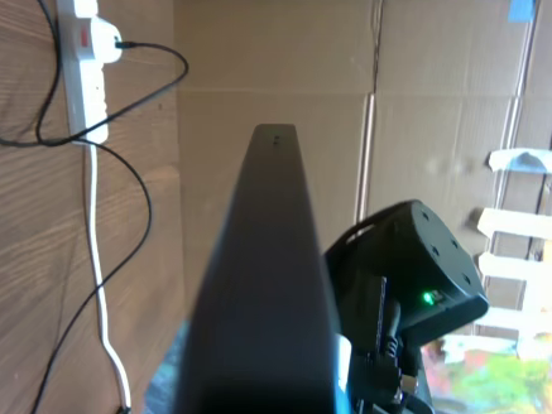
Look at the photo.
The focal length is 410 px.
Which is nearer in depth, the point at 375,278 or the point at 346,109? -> Closer: the point at 375,278
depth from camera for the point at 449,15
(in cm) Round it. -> Somewhere near 88cm.
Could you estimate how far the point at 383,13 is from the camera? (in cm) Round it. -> The camera is 88cm from the point at 383,13.
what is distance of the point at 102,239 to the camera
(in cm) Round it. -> The camera is 60cm from the point at 102,239.
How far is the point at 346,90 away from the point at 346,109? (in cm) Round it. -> Roughly 4cm in a straight line.
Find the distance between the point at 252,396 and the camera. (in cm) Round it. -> 4cm or so.
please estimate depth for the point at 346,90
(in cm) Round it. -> Roughly 93cm.
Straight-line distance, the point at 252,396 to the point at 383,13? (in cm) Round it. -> Somewhere around 97cm.
